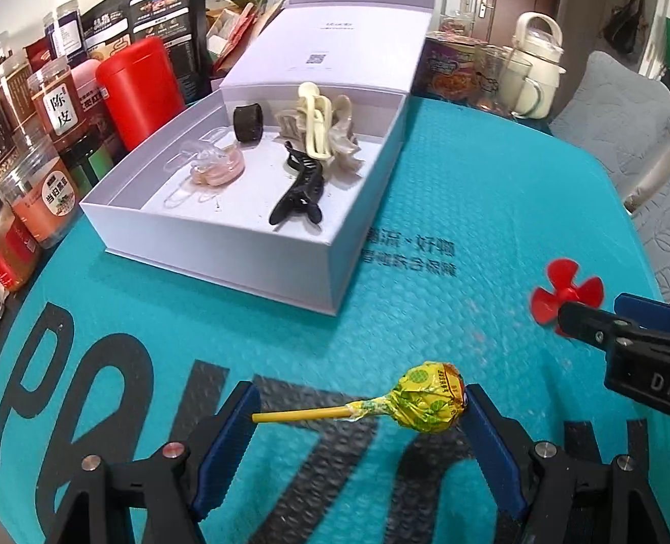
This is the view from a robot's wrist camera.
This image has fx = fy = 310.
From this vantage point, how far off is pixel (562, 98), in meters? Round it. 0.66 meters.
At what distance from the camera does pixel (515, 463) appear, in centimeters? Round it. 6 centimeters.
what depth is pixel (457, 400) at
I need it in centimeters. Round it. 9 centimeters.
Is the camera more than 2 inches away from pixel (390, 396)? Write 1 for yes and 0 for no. 1
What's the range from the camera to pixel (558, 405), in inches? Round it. 5 inches.
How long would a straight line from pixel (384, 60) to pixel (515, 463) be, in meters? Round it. 0.36 meters.
